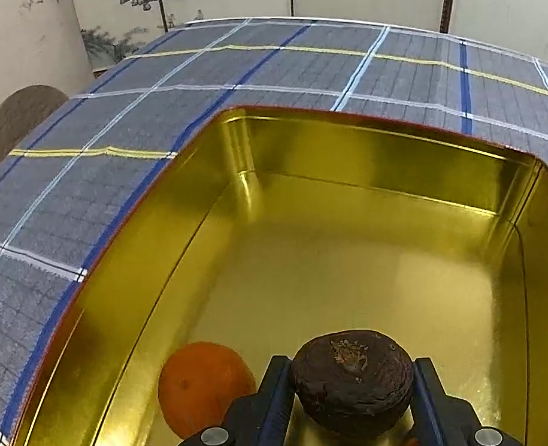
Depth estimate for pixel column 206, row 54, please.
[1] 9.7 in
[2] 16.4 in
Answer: 2
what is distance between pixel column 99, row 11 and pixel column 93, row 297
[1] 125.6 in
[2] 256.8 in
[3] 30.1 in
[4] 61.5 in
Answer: 4
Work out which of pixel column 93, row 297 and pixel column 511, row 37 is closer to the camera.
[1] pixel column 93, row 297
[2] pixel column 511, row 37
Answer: 1
